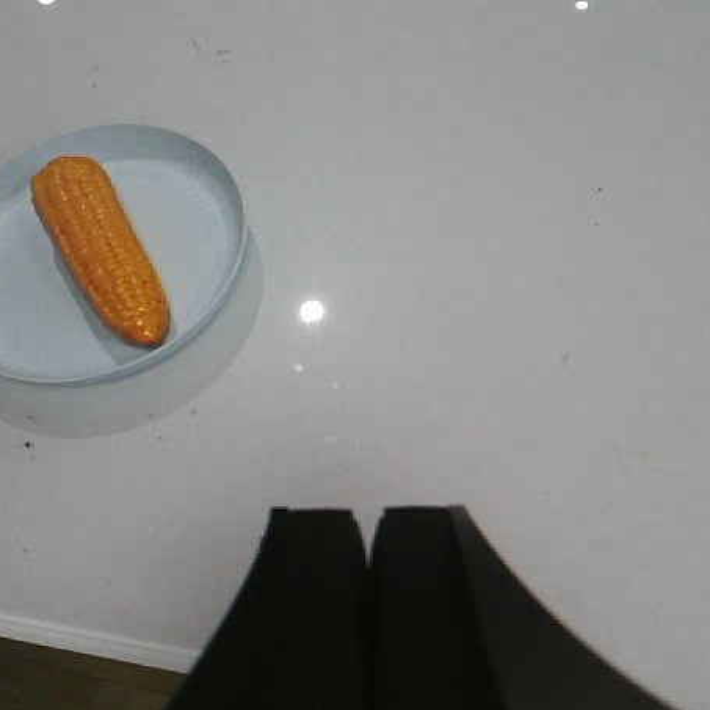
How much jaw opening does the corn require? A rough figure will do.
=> Around 4cm
